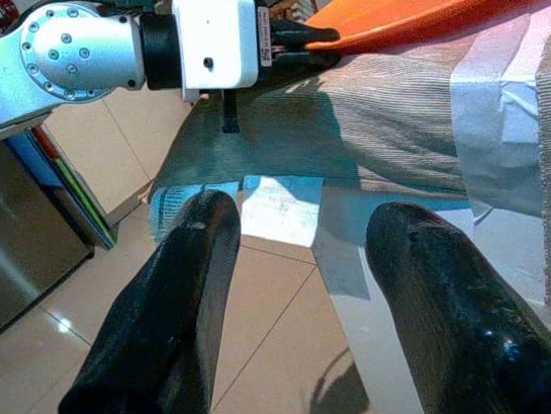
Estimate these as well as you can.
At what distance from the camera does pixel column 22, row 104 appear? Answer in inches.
9.4 inches
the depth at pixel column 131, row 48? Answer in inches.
9.5 inches
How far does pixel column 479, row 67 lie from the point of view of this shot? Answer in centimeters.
20.7 centimeters
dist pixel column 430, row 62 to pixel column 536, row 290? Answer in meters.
0.174 meters
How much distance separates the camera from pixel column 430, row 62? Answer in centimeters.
23.0 centimeters
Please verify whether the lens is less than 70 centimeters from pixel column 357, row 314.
yes
